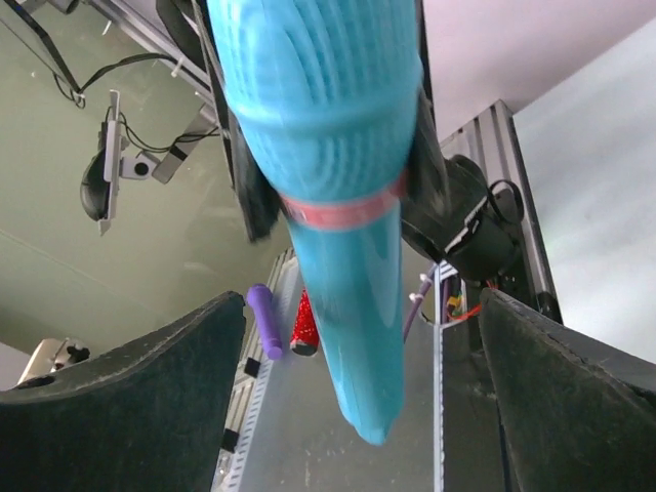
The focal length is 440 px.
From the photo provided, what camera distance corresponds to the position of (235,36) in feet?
0.28

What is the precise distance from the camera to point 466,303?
0.45 meters

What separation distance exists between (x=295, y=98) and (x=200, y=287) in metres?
1.47

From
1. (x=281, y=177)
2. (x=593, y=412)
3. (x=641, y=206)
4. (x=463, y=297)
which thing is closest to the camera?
(x=593, y=412)

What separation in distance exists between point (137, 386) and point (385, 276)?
0.08 m

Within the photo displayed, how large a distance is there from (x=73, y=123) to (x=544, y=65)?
1.15m

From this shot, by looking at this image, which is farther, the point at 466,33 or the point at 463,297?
the point at 466,33

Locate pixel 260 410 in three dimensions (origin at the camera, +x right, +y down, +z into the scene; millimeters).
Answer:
(-99, 247, 668)

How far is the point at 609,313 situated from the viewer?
0.33 metres

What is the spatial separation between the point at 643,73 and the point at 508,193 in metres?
0.19

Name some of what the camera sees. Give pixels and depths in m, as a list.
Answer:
- turquoise microphone (334,123): 0.092 m

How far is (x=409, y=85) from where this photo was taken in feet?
0.31

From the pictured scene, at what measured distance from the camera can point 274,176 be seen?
4.24 inches

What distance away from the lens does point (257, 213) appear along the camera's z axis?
112mm

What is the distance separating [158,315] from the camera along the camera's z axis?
1.49 m

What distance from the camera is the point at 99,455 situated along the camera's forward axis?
0.07 metres

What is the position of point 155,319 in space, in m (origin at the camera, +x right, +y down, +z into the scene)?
(-0.566, 0.242, 1.497)

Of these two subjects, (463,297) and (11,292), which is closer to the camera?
(463,297)
